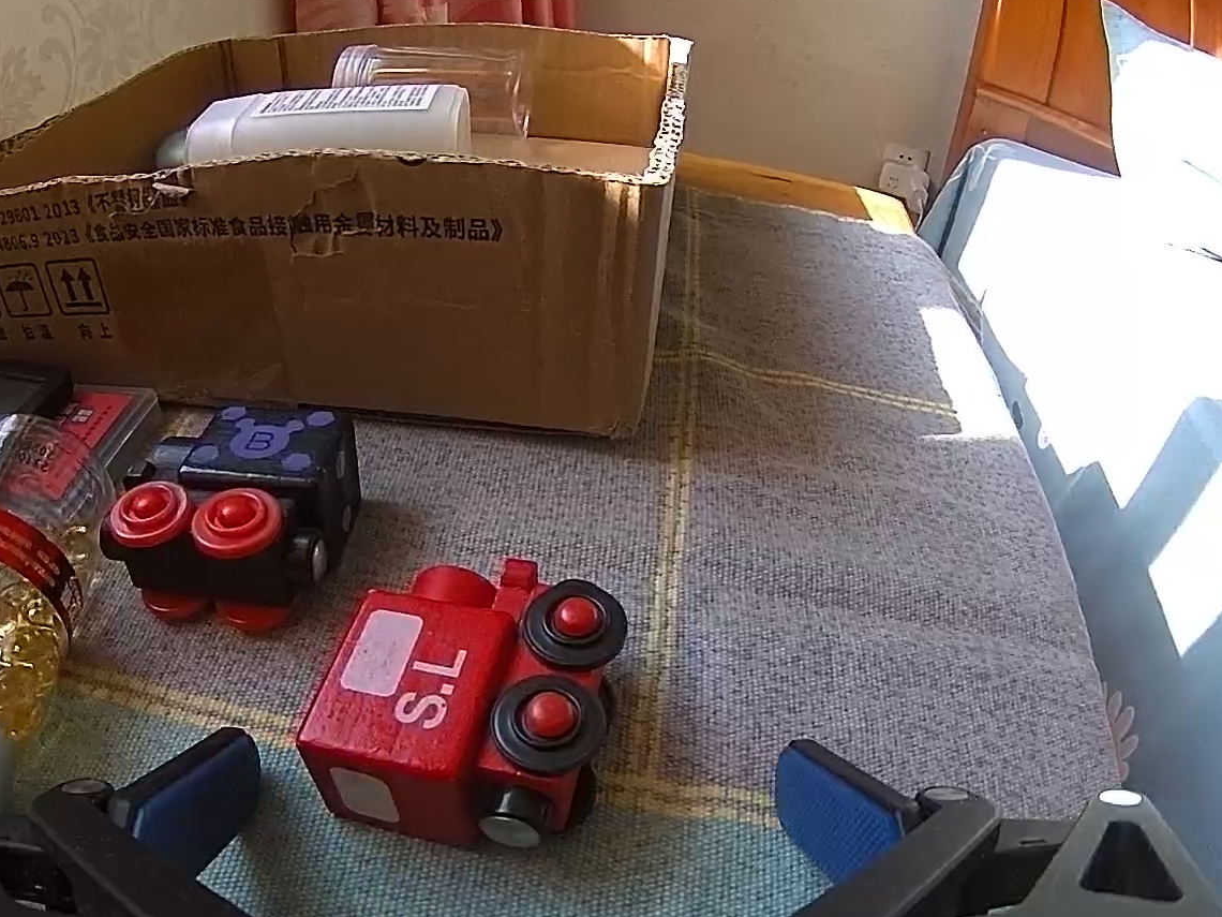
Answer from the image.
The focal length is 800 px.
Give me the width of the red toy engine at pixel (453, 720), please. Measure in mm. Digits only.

49

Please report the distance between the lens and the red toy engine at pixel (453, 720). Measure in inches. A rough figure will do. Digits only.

5

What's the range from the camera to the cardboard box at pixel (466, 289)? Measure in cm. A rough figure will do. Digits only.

19

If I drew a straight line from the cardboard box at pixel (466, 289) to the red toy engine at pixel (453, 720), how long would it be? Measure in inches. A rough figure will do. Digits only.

4

